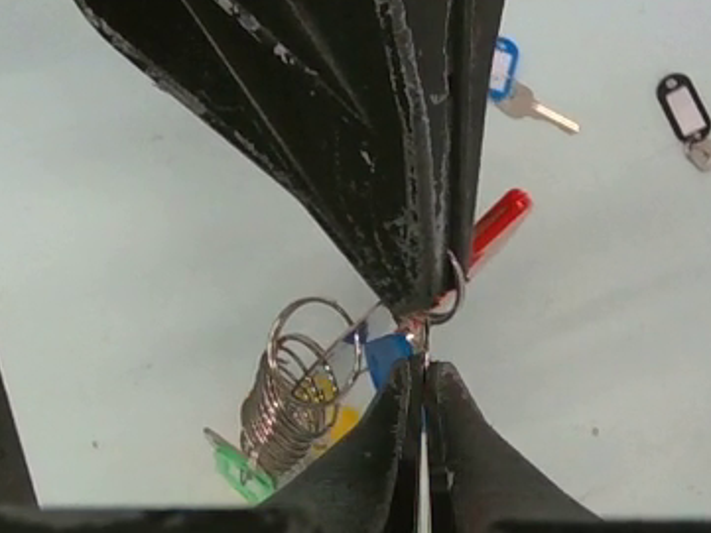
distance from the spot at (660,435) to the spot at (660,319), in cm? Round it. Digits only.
7
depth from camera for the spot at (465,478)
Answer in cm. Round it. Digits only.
9
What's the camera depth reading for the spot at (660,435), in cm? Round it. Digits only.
38
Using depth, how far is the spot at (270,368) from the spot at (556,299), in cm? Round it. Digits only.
16
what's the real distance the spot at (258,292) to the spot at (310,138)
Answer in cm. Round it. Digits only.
25
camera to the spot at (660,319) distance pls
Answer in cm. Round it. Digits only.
41
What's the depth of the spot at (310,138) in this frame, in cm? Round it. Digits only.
13
